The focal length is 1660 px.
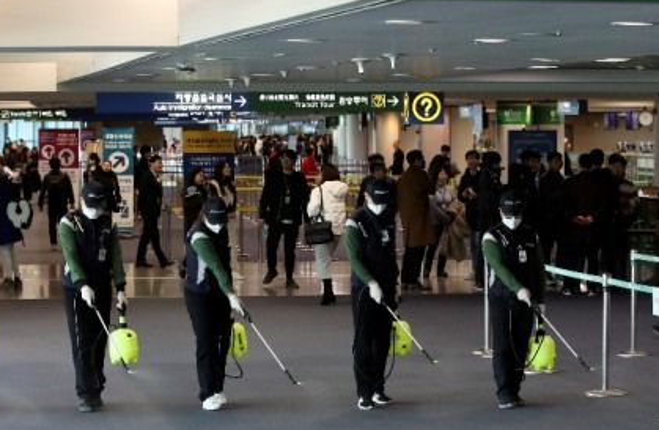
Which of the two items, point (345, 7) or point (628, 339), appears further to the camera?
point (628, 339)

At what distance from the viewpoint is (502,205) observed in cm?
1334

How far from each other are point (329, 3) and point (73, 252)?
3.09m

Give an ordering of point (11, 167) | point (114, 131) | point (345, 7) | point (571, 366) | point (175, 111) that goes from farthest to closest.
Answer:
point (11, 167)
point (114, 131)
point (175, 111)
point (571, 366)
point (345, 7)

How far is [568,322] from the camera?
19033mm

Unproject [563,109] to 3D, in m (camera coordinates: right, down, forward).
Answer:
(6.47, -2.91, 45.85)

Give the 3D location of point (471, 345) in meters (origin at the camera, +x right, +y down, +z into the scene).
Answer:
(1.47, 1.35, 17.21)

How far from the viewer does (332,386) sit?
14527mm

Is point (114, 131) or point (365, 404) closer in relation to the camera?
point (365, 404)

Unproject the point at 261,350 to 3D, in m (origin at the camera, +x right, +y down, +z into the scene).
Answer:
(-0.69, 1.37, 16.82)

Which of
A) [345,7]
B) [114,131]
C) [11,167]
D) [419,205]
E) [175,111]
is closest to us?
[345,7]

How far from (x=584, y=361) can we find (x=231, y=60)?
598cm

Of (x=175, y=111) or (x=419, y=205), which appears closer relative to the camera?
(x=419, y=205)

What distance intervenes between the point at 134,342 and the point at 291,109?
14.2m

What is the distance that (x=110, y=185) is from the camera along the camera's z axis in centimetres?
2838

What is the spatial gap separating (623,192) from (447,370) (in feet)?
27.0

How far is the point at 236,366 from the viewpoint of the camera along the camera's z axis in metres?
15.1

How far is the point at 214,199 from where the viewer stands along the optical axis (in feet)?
43.9

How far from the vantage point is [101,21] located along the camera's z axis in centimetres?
1594

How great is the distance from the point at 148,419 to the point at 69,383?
2031 millimetres

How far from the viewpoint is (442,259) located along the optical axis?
25.1 meters

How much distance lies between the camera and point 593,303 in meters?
21.1

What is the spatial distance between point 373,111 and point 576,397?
49.0 ft
